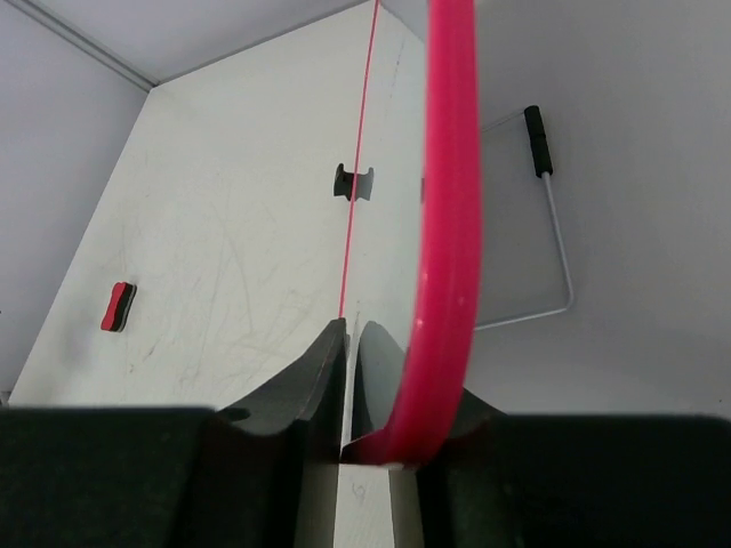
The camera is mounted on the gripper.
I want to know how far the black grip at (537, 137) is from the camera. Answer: 29.6 centimetres
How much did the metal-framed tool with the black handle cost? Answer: The photo doesn't show what it cost, so I can't tell.
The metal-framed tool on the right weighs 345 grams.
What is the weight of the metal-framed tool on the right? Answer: 345 grams
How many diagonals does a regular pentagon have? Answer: A regular pentagon has five diagonals.
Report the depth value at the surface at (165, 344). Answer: 53.4 centimetres
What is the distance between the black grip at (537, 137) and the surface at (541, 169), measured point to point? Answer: 2.6 centimetres
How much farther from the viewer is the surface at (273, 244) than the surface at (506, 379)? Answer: 19.7 centimetres
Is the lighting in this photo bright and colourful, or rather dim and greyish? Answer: The lighting is rather dim and greyish.
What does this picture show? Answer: Dark gripper jaws are in front of a white surface, with a long pinkish-red object close to the camera, a red and black eraser, a small black spool-shaped object and a metal-framed tool with a black handle.
